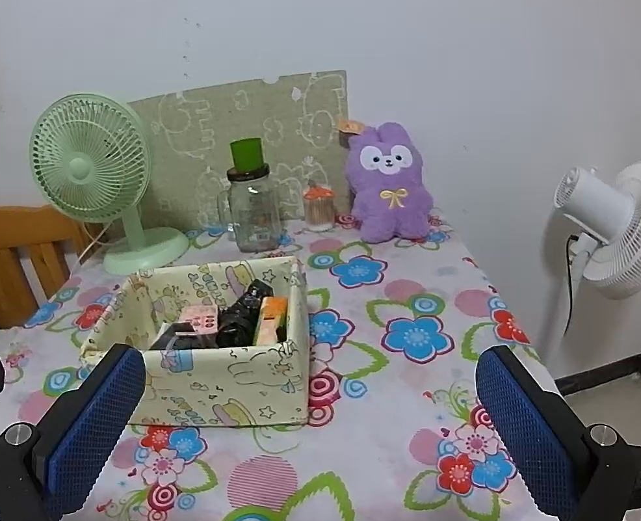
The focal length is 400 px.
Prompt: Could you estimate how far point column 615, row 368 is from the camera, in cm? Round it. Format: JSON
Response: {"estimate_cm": 109}

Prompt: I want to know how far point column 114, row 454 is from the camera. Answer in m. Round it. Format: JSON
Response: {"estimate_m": 0.31}

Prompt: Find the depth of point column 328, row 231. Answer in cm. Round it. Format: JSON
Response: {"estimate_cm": 73}

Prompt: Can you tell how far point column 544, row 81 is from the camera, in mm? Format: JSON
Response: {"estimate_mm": 679}

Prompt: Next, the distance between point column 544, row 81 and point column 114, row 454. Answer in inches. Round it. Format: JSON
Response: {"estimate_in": 37}

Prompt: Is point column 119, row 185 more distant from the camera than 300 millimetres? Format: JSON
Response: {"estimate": true}

